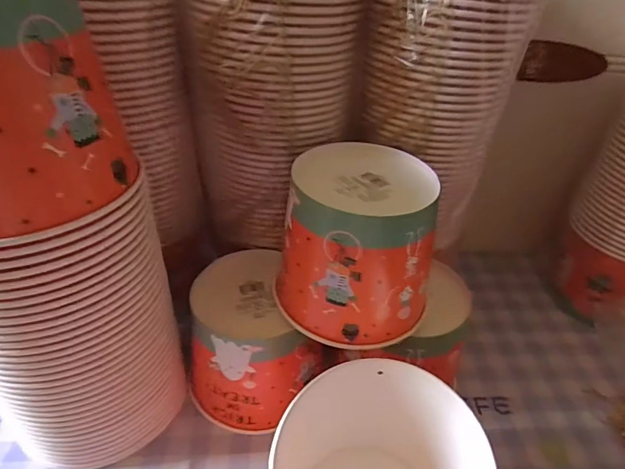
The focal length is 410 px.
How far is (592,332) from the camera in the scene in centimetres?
56.5

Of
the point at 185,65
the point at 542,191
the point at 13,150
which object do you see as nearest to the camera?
the point at 13,150

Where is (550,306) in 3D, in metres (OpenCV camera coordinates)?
(0.372, 0.113, 0.615)

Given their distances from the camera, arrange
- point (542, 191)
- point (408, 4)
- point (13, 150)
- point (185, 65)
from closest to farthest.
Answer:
point (13, 150) → point (408, 4) → point (185, 65) → point (542, 191)

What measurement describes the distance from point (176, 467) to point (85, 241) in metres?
0.25

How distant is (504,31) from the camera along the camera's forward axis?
1.143 feet

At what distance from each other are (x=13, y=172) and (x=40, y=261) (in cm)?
7.4

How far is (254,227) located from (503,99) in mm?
298

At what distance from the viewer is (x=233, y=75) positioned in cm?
37.5

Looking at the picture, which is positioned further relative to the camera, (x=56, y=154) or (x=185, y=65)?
(x=185, y=65)

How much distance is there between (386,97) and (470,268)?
39.5cm

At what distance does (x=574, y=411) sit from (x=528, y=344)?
0.10 metres

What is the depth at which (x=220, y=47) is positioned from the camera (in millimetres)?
367

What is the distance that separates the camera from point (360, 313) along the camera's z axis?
1.178 feet

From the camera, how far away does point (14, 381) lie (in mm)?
339

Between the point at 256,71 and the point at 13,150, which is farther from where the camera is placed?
the point at 256,71

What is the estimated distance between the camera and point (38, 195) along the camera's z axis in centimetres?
26.7

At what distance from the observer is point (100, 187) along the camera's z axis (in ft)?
0.97

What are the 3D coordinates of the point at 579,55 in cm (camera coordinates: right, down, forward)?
(35.1, -23.4, 51.4)

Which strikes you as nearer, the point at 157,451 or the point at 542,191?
the point at 157,451

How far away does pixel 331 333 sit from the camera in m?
0.37

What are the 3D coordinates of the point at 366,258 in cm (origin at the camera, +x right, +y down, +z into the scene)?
(4.4, 2.0, 33.1)

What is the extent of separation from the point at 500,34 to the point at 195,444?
0.50 m
